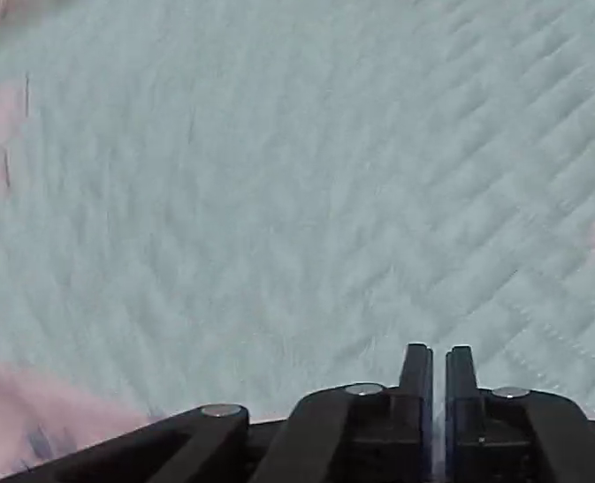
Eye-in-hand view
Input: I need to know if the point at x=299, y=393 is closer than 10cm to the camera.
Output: No.
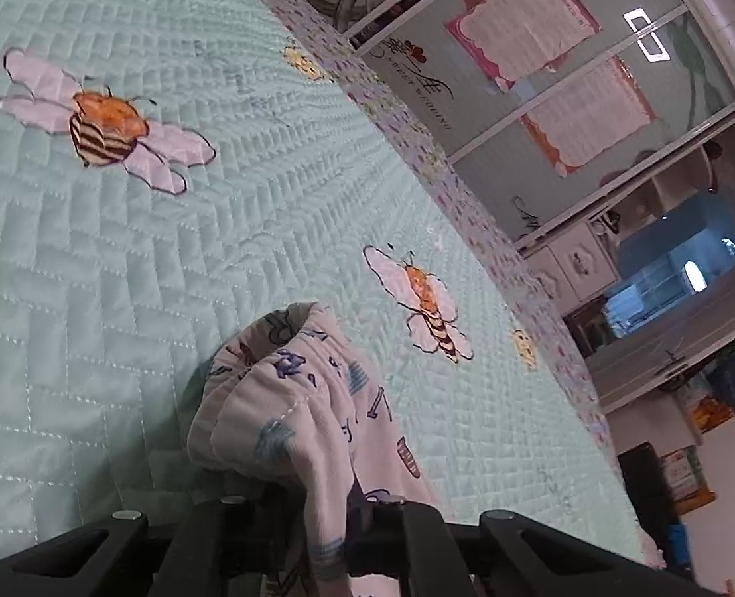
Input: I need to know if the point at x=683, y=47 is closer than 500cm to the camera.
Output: Yes.
